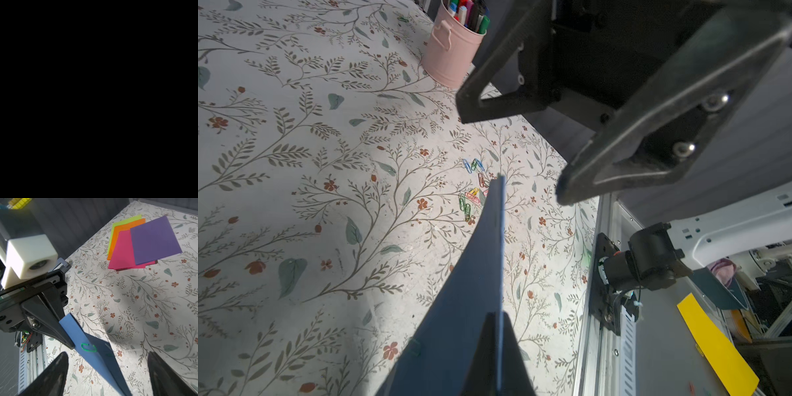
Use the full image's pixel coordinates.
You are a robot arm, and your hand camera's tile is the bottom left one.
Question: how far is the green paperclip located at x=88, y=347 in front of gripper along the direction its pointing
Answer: 2.2 cm

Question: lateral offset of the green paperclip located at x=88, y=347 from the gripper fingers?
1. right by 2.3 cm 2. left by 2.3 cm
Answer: 2

